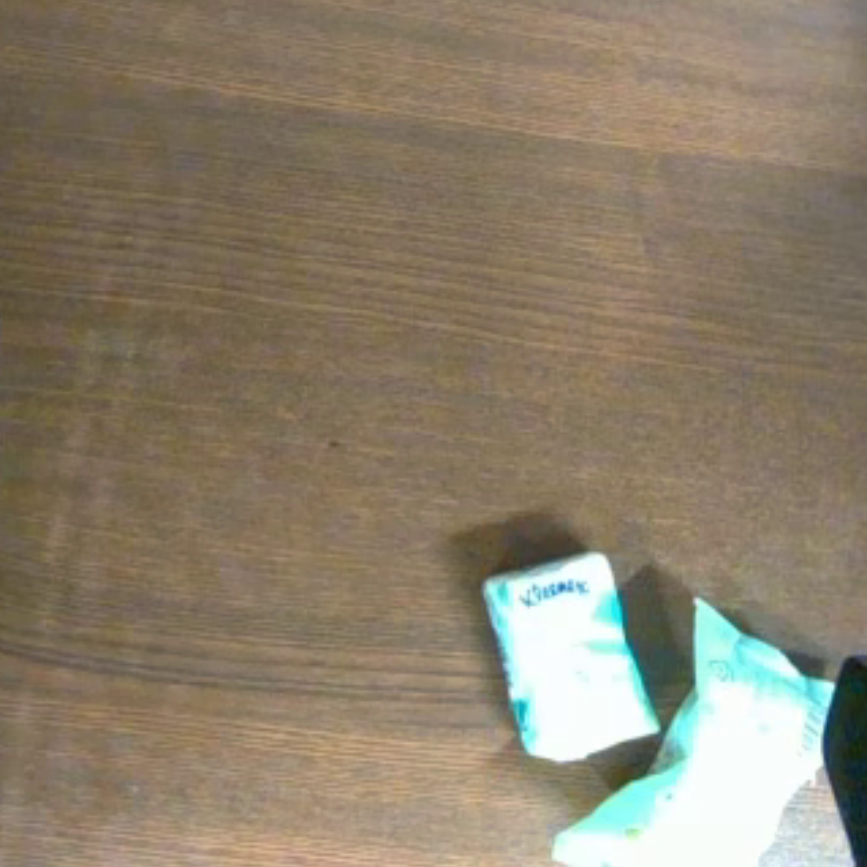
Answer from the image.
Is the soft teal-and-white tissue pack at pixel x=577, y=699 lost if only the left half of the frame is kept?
Yes

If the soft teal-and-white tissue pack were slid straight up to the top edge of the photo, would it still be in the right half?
Yes

